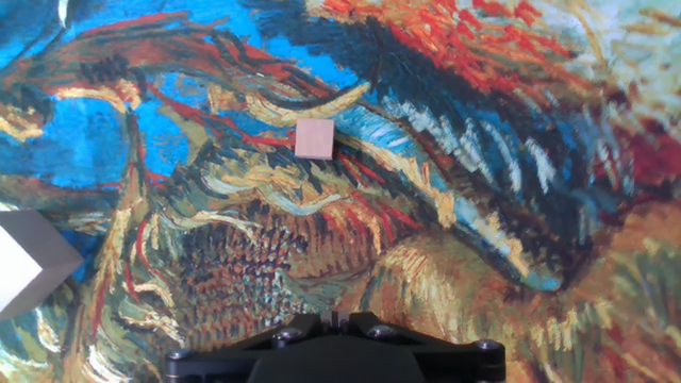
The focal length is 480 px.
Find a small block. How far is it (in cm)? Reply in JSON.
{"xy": [315, 129], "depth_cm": 37.7}
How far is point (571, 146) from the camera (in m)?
0.406
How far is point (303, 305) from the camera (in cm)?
40.3
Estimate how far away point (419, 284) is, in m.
0.405
